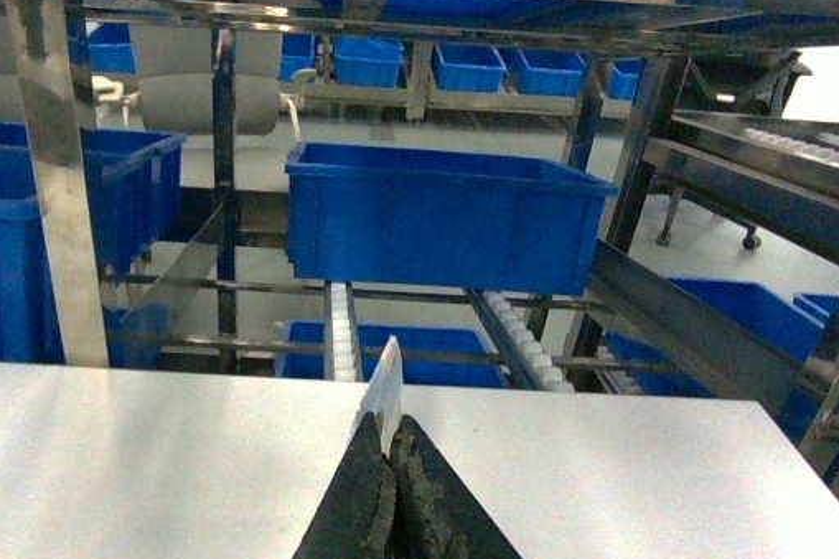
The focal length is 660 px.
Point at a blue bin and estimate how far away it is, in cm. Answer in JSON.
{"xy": [515, 210], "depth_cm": 95.8}
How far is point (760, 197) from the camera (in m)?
0.840
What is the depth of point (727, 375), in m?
0.744
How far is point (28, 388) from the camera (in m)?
0.524
